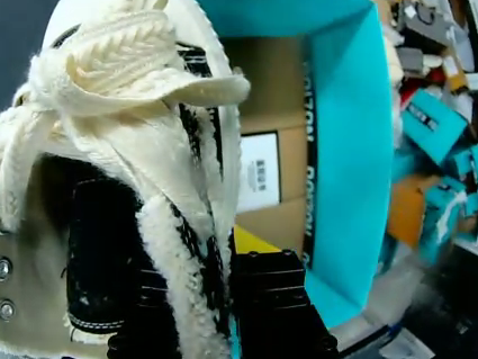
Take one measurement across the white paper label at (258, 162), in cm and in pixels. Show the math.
Physical span ≈ 11.1 cm
Endpoints: (258, 134), (258, 208)
Apparent span = 208 - 134 = 74 px
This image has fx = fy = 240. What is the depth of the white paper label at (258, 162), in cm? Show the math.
Distance from the camera = focal length * physical span / apparent span = 240 * 11.1 / 74 = 36.0 cm
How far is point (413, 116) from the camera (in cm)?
102.0
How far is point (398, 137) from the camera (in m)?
1.128
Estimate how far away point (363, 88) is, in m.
0.227
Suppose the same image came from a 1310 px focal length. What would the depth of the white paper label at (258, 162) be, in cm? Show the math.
Distance from the camera = focal length * physical span / apparent span = 1310 * 11.1 / 74 = 196.5 cm
